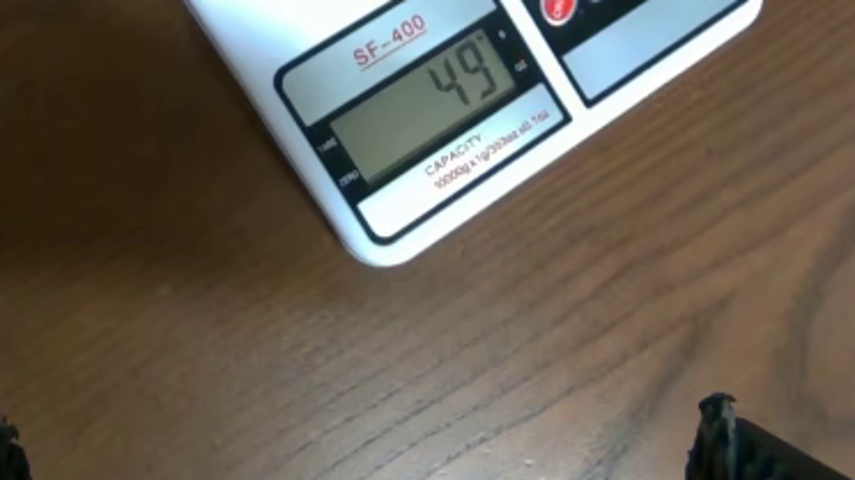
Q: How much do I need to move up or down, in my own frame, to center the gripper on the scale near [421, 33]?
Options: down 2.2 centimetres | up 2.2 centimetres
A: up 2.2 centimetres
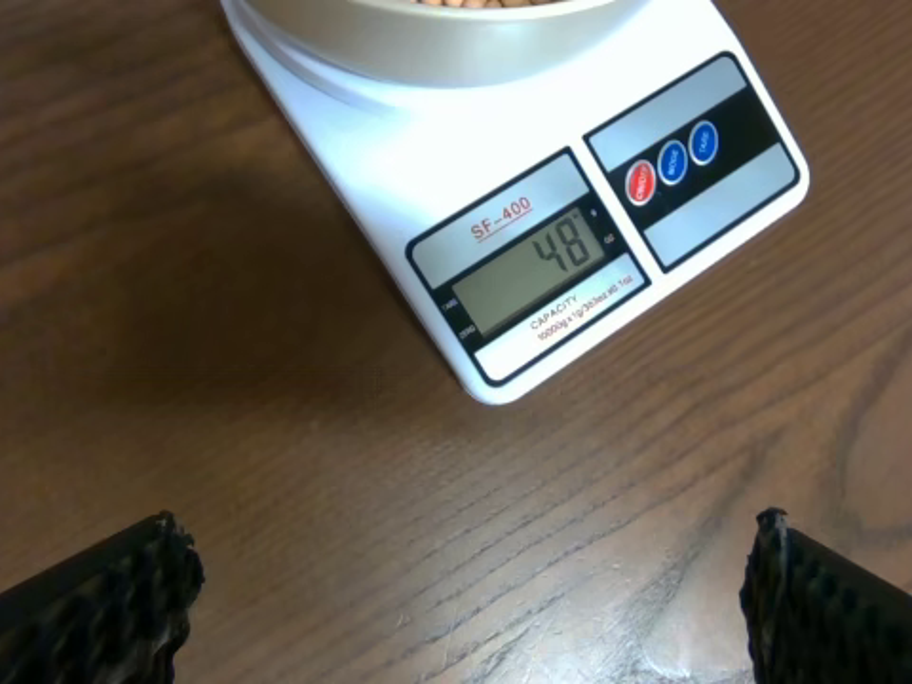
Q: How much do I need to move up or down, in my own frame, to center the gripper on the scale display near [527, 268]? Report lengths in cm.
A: Up 0.4 centimetres.
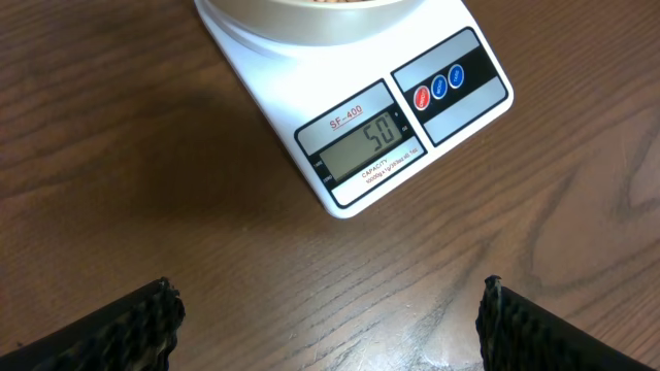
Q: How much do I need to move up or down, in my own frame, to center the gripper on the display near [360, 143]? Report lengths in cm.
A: Up 0.5 centimetres.
